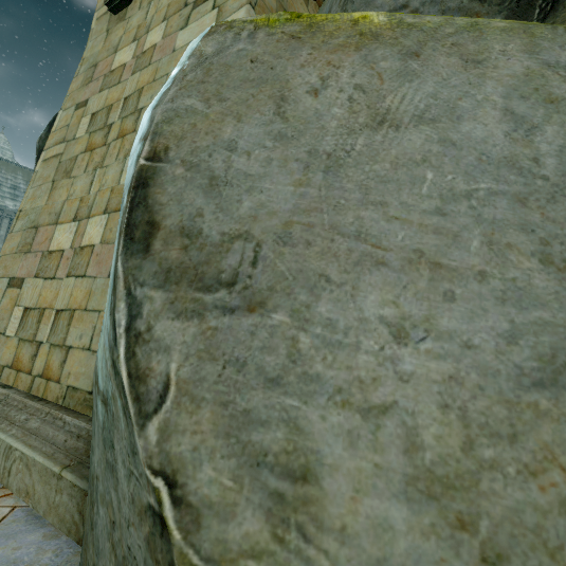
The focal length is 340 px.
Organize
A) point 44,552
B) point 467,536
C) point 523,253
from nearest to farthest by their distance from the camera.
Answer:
point 467,536, point 523,253, point 44,552

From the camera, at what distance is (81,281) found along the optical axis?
329 cm

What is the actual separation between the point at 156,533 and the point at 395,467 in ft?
1.91

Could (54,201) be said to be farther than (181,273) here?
Yes

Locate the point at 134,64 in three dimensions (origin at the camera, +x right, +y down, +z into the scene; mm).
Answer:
(-1838, -2729, 4079)

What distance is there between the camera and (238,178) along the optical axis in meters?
1.06

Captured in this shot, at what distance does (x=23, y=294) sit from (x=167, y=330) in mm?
3965

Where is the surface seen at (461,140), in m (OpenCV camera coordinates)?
(0.55, -0.44, 1.00)

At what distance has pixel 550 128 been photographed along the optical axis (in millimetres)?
996

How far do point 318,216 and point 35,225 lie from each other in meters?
4.67

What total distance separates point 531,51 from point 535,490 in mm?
1328

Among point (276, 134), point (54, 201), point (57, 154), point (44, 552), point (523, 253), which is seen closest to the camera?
point (523, 253)

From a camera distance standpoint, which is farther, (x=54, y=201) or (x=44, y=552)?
(x=54, y=201)

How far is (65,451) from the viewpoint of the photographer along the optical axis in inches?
90.1

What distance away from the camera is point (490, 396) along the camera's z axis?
2.56 ft

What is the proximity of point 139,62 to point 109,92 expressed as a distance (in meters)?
0.58

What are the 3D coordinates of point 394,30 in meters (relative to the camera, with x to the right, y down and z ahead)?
(0.41, -0.93, 1.19)

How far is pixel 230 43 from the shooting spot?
1.32m

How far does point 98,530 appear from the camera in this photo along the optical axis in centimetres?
136

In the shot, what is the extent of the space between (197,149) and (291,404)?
0.86 meters

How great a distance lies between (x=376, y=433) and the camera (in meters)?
0.79

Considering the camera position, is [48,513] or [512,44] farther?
[48,513]

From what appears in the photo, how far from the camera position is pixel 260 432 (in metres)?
0.82
